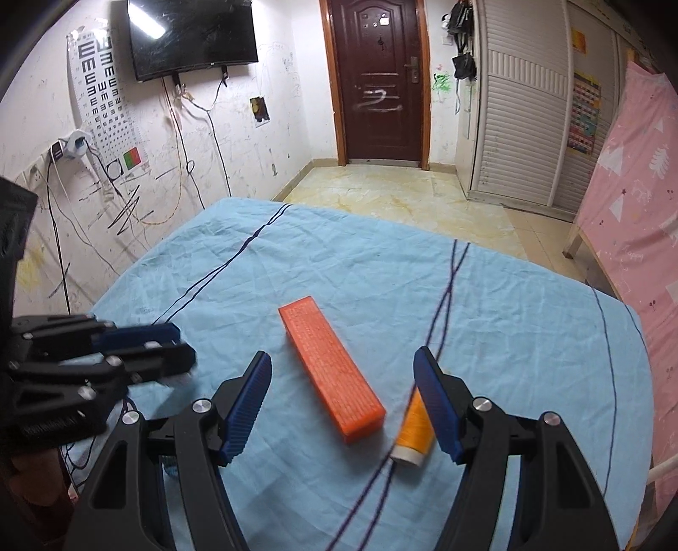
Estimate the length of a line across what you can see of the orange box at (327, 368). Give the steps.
Physical size ≈ 2.5 cm
Edges: (310, 379), (350, 356)
Size in the image = √((350 - 310)² + (379 - 356)²) = 46 px
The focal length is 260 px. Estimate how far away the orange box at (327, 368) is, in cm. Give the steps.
Depth = focal length · physical size / size in the image = 260 · 2.5 / 46 = 14.1 cm
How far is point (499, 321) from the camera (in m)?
0.169
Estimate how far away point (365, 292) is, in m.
0.200
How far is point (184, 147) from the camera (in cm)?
92.2
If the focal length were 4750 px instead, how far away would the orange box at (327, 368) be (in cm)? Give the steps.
Depth = focal length · physical size / size in the image = 4750 · 2.5 / 46 = 258.2 cm
